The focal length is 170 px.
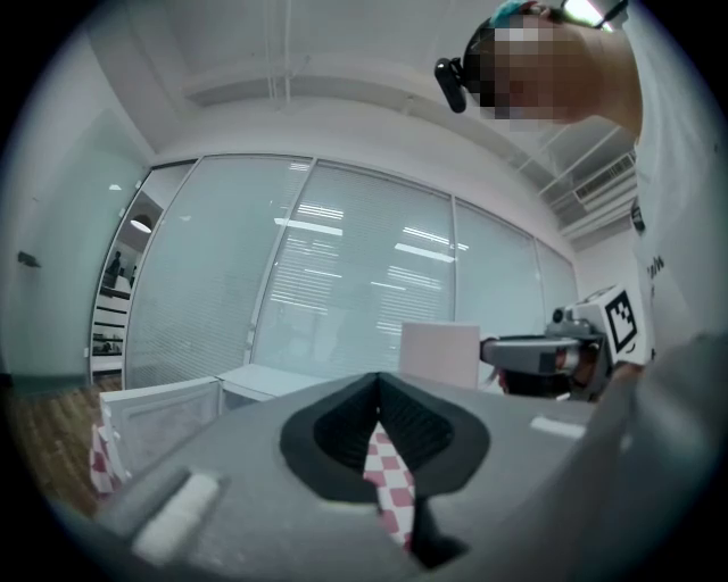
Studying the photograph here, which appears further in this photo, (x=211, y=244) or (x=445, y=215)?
(x=445, y=215)

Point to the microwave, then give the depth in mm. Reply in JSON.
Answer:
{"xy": [266, 382], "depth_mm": 599}

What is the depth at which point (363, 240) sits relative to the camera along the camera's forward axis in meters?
1.094

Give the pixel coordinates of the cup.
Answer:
(440, 354)

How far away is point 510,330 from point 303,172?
6.792ft

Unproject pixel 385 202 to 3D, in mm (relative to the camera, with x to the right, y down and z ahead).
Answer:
(138, -656, 1203)

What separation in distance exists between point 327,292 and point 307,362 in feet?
1.320

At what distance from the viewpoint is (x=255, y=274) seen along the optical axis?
0.896m

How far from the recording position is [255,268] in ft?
2.966

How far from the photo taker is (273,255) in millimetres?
945

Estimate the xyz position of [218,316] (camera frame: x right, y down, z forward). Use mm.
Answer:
(-847, 153, 801)

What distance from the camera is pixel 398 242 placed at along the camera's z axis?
113.7 cm

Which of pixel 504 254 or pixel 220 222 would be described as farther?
pixel 504 254

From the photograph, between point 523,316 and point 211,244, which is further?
point 523,316

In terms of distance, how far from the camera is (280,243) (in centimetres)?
97.7

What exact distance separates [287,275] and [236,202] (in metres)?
0.720

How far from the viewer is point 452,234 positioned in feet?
4.086

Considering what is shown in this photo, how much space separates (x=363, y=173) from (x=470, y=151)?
5.362 feet

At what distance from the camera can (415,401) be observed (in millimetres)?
70
